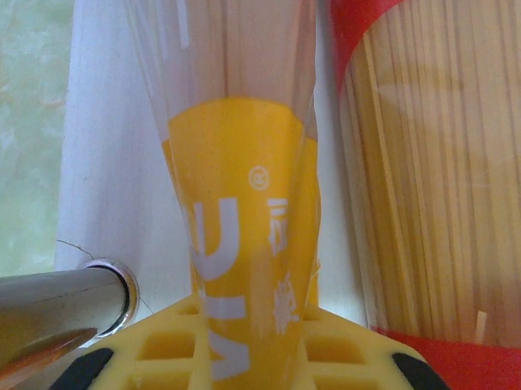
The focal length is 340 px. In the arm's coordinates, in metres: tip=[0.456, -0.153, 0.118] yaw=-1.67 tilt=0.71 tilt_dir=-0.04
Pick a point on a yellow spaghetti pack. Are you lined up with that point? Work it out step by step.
Yellow spaghetti pack: pixel (239, 197)
Going straight down, the gripper lands at: (251, 293)
Error right in the picture ≈ 0.000 m
Error up in the picture ≈ 0.020 m
Picture right, in the arm's axes = (cos(yaw), sin(yaw)) = (cos(-1.67), sin(-1.67)) = (-0.099, -0.995)
Picture up, in the arm's axes = (-sin(yaw), cos(yaw)) = (0.995, -0.099)
Move = error right · picture right + error up · picture up = 0.000 · (-0.099, -0.995) + 0.020 · (0.995, -0.099) = (0.020, -0.002) m
Target = tip + move = (0.456, -0.153) + (0.020, -0.002) = (0.476, -0.155) m
Length of the move = √(0.020² + (-0.002)²) = 0.02010 m
Lined up (within 0.02 m)? 0.02010 ≥ 0.02, so no
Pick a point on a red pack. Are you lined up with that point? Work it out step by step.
Red pack: pixel (427, 155)
Going straight down, the gripper lands at: (251, 293)
Error right in the picture ≈ 0.053 m
Error up in the picture ≈ 0.041 m
Picture right, in the arm's axes = (cos(yaw), sin(yaw)) = (cos(-1.67), sin(-1.67)) = (-0.099, -0.995)
Picture up, in the arm's axes = (-sin(yaw), cos(yaw)) = (0.995, -0.099)
Move = error right · picture right + error up · picture up = 0.053 · (-0.099, -0.995) + 0.041 · (0.995, -0.099) = (0.036, -0.057) m
Target = tip + move = (0.456, -0.153) + (0.036, -0.057) = (0.492, -0.210) m
Length of the move = √(0.036² + (-0.057)²) = 0.067 m
Lined up (within 0.02 m)? 0.067 ≥ 0.02, so no
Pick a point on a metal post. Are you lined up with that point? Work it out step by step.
Metal post: pixel (50, 300)
Going straight down, the gripper lands at: (251, 293)
Error right in the picture ≈ -0.055 m
Error up in the picture ≈ -0.001 m
Picture right, in the arm's axes = (cos(yaw), sin(yaw)) = (cos(-1.67), sin(-1.67)) = (-0.099, -0.995)
Picture up, in the arm's axes = (-sin(yaw), cos(yaw)) = (0.995, -0.099)
Move = error right · picture right + error up · picture up = -0.055 · (-0.099, -0.995) + (-0.001) · (0.995, -0.099) = (0.004, 0.055) m
Target = tip + move = (0.456, -0.153) + (0.004, 0.055) = (0.460, -0.098) m
Length of the move = √(0.004² + 0.055²) = 0.055 m
Lined up (within 0.02 m)? 0.055 ≥ 0.02, so no
